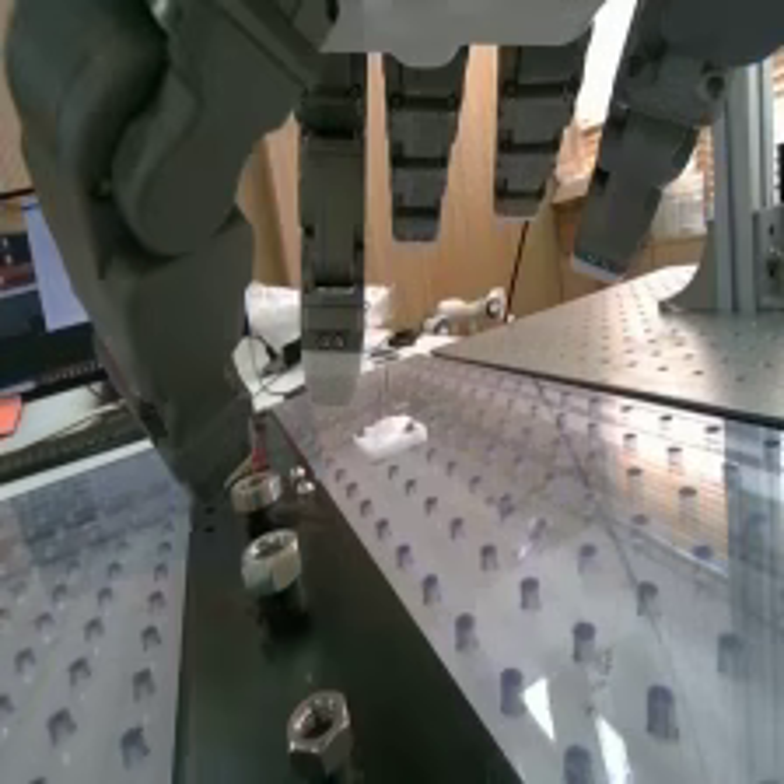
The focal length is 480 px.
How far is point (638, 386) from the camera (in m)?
0.29
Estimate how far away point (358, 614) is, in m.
0.15
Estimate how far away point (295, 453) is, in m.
0.31
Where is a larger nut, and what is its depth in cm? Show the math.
Location: (320, 729)
Edge pixels: (288, 736), (351, 736)
Size in pixels = 351 - 288 = 63 px
Physical size ≈ 1.3 cm
Distance from the camera = focal length × physical size / size in pixels = 480 × 1.3 / 63 = 9.9 cm
